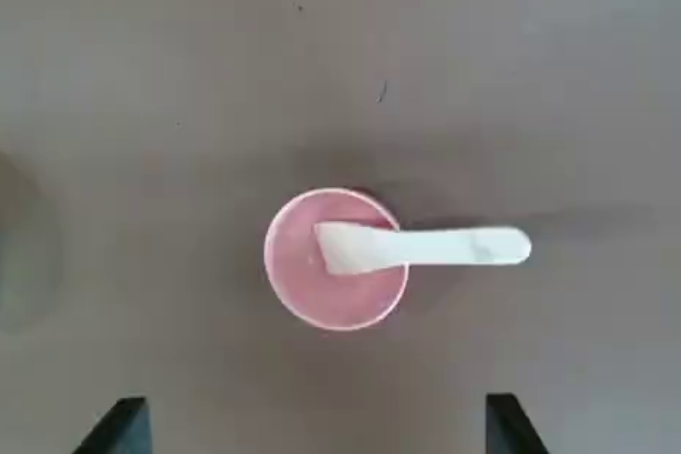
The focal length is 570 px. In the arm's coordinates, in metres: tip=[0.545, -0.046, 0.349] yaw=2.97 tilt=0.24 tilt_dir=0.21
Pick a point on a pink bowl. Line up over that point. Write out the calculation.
Pink bowl: at (322, 298)
Spot straight below the gripper: (436, 182)
Error right in the image ≈ -0.092 m
Error up in the image ≈ -0.097 m
Image right, in the arm's axes = (cos(yaw), sin(yaw)) = (cos(2.97), sin(2.97)) = (-0.985, 0.171)
Image up, in the arm's axes = (-sin(yaw), cos(yaw)) = (-0.171, -0.985)
Move = error right * image right + error up * image up = -0.092 * (-0.985, 0.171) + (-0.097) * (-0.171, -0.985) = (0.107, 0.080) m
Goal = tip + move = (0.545, -0.046) + (0.107, 0.080) = (0.652, 0.034) m
Length of the move = sqrt(0.107^2 + 0.080^2) = 0.134 m
Lined up already (within 0.02 m)? 0.134 >= 0.02, so no
